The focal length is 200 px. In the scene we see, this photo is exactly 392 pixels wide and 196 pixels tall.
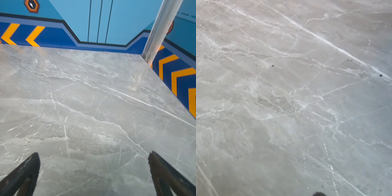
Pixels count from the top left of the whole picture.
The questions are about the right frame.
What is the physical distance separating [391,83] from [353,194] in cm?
12.5

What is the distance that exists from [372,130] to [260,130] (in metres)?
0.10

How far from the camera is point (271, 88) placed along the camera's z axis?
0.22 meters

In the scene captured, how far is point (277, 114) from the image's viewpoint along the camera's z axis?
0.21 m

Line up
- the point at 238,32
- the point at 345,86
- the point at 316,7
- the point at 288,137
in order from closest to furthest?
the point at 288,137 → the point at 345,86 → the point at 238,32 → the point at 316,7

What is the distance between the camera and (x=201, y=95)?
197 mm

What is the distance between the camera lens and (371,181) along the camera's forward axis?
7.46 inches

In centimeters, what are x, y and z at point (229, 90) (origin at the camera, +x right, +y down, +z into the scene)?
(-6.7, -0.8, 21.0)

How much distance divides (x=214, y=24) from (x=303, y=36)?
12.4 cm

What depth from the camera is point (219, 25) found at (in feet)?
0.90

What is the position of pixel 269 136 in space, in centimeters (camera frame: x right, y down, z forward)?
(-2.3, 3.2, 19.0)

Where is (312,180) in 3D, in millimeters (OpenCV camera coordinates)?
(12, 60, 177)

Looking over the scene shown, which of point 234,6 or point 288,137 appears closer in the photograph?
point 288,137

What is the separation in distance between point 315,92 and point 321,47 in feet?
0.24

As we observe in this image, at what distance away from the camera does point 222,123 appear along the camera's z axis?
0.607 ft

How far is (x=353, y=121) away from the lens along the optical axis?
220mm

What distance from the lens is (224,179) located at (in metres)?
0.16

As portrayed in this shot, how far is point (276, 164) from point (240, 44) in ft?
0.50

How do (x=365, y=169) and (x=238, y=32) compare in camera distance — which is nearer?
(x=365, y=169)

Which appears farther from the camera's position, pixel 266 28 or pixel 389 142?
pixel 266 28

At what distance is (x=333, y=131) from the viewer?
209 mm

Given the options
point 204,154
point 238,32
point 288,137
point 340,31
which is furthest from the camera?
point 340,31

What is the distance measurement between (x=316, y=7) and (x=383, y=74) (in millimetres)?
136
